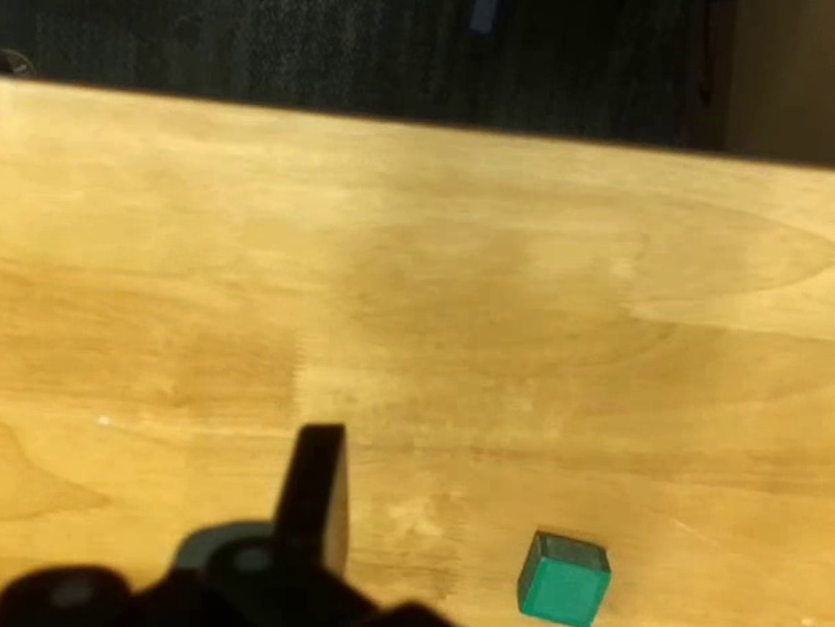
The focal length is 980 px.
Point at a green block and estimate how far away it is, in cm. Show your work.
Location: (567, 583)
Endpoints: (523, 568), (606, 592)
Size in the image = √((606 − 523)² + (592 − 568)²) = 86 px
True size ≈ 4.0 cm
Depth = focal length × true size / size in the image = 980 × 4.0 / 86 = 45.6 cm
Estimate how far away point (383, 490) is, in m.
0.468
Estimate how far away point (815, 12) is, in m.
0.796
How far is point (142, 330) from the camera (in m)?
0.442
